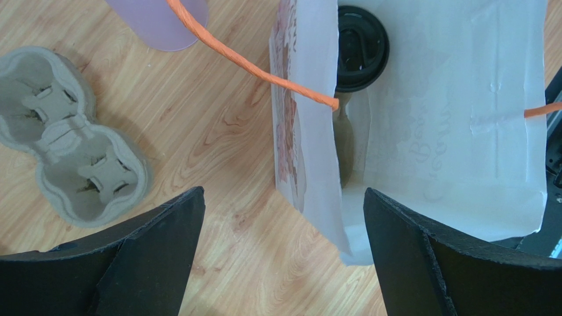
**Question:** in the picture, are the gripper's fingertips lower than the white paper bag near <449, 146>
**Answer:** Yes

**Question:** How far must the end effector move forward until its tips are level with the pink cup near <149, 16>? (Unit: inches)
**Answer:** 9.1 inches

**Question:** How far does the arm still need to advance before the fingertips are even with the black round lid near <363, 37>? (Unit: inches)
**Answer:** 8.1 inches

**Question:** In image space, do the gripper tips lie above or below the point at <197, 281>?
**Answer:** Above

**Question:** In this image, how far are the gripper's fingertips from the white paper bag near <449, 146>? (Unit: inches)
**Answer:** 6.6 inches

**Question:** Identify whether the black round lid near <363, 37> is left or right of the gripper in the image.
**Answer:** Right

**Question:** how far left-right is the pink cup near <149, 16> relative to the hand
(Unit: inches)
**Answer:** Left by 5.8 inches

